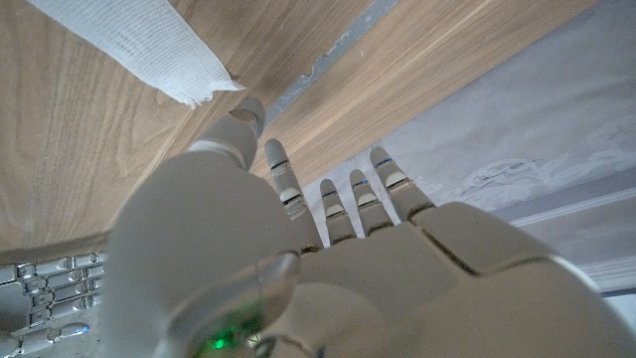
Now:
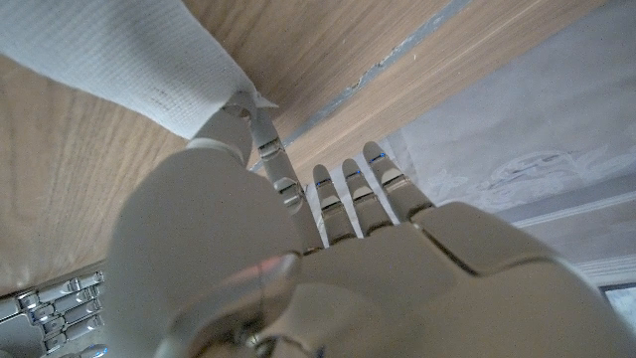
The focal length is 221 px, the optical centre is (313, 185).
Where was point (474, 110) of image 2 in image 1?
[447, 122]
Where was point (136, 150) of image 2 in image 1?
[116, 103]
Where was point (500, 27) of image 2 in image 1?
[443, 36]
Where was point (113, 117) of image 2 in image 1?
[95, 65]
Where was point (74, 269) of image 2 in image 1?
[68, 238]
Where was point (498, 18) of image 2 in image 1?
[436, 26]
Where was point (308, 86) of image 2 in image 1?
[262, 66]
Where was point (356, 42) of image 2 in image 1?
[294, 28]
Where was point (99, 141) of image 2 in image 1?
[85, 86]
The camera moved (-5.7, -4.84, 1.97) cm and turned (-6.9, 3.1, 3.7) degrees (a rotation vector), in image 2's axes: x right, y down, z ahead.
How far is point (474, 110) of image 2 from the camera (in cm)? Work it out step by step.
Match in image 1: (447, 122)
Lens distortion: small, but non-square pixels can throw off triangulation
Depth by eye ≈ 35.5 cm
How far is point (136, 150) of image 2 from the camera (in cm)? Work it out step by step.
Match in image 1: (116, 103)
Lens distortion: small, but non-square pixels can throw off triangulation
Depth by eye ≈ 13.7 cm
